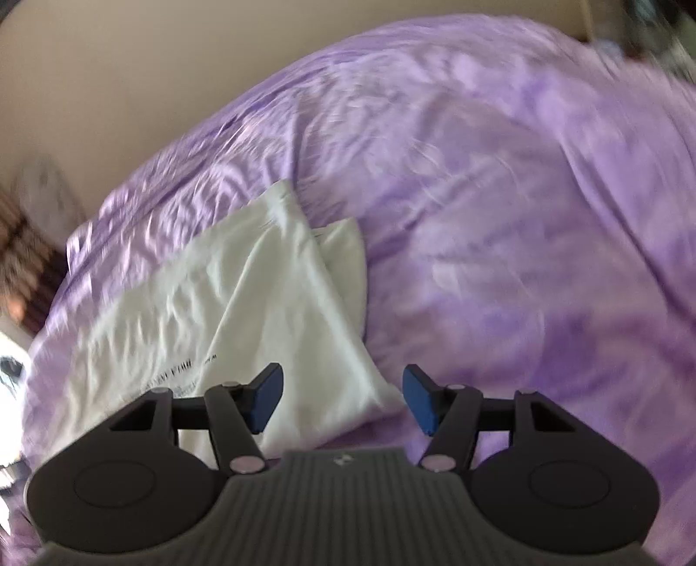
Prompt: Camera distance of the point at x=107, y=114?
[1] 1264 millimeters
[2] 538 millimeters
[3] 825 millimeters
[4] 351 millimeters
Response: 1

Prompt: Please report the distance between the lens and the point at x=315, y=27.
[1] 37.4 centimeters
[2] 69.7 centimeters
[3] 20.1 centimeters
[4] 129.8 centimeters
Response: 4

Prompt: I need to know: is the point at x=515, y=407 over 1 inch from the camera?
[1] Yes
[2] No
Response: 1

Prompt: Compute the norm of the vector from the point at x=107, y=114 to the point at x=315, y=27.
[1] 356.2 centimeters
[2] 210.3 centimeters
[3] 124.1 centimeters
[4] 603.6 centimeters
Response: 3

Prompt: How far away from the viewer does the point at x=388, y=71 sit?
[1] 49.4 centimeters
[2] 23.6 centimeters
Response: 1

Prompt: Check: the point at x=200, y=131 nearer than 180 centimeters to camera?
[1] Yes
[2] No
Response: 1

